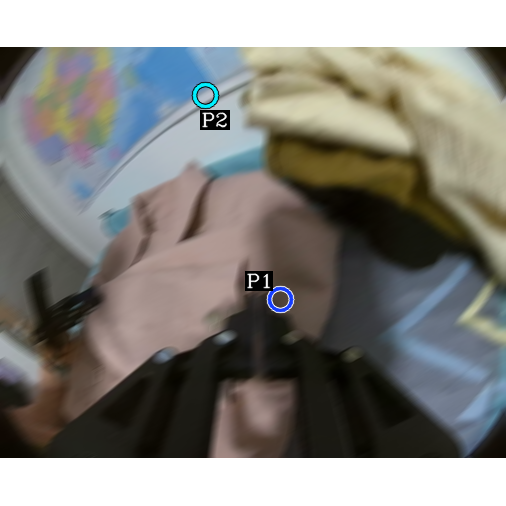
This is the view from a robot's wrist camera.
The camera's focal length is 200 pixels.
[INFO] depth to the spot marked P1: 11.4 cm
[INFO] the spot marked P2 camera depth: 19.9 cm
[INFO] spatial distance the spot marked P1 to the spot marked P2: 27.9 cm
